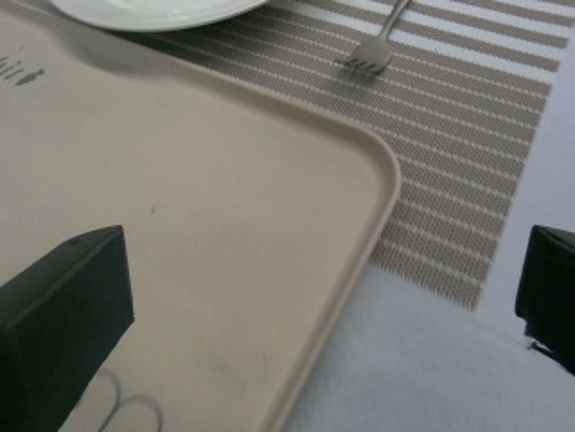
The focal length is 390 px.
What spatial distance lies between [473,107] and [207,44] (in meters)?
0.176

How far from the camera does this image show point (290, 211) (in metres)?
0.196

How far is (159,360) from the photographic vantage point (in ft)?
0.545

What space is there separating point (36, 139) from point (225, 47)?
0.132 m

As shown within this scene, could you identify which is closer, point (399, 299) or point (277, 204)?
point (399, 299)

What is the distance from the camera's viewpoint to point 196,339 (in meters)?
0.169

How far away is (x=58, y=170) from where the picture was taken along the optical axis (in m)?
0.220

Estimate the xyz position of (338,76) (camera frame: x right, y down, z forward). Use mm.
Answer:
(32, -87, 244)

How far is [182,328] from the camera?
0.172 m

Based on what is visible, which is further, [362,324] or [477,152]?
[477,152]

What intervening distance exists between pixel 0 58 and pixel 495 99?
330 mm

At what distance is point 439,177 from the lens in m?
0.204

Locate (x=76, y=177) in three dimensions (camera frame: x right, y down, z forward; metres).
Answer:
(-0.117, -0.022, 0.216)

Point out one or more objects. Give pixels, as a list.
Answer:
- plate (150,13)

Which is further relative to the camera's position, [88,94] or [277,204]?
[88,94]

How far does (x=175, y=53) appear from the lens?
265mm

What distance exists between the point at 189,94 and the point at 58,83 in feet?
0.303

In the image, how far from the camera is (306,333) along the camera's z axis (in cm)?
16.8
